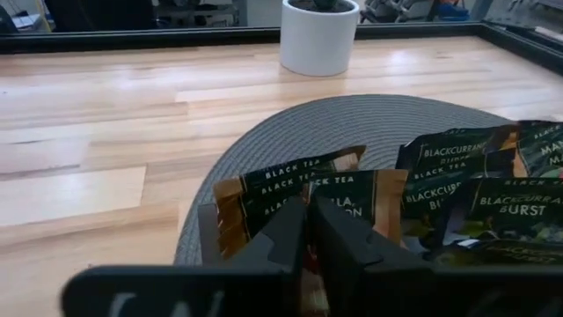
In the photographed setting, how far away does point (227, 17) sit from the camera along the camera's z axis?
2739 millimetres

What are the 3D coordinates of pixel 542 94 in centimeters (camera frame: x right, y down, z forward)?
(32.2, -8.2, 35.1)

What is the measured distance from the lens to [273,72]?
361mm

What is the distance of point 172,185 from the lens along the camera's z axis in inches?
8.35

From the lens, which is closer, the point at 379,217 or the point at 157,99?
the point at 379,217

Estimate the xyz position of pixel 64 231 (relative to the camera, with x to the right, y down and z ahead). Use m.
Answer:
(-0.139, 0.044, 0.179)

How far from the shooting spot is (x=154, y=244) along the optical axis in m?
0.17

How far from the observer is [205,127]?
0.881 ft

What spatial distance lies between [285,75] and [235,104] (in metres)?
0.09

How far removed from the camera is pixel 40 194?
200 millimetres

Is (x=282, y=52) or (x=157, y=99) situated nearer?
(x=157, y=99)

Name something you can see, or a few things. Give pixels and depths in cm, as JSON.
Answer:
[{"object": "black tea sachets", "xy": [295, 190], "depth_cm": 11.1}]

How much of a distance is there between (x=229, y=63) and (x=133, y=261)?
0.924ft

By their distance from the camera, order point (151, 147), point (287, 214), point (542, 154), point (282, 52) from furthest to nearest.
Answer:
point (282, 52) > point (151, 147) > point (542, 154) > point (287, 214)

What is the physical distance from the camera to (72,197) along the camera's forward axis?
0.652 feet

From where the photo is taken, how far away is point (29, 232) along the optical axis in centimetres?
17.7

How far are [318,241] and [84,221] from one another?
16.8 centimetres

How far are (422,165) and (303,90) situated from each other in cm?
21.8
